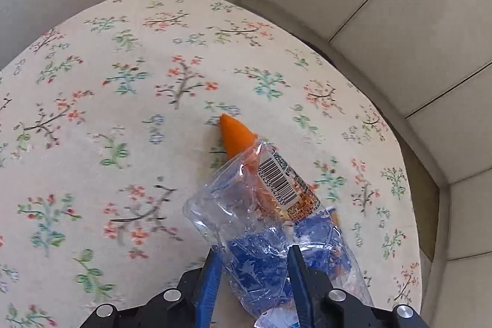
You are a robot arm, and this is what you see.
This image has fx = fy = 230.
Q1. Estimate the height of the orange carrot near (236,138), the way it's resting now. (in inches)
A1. 0.8

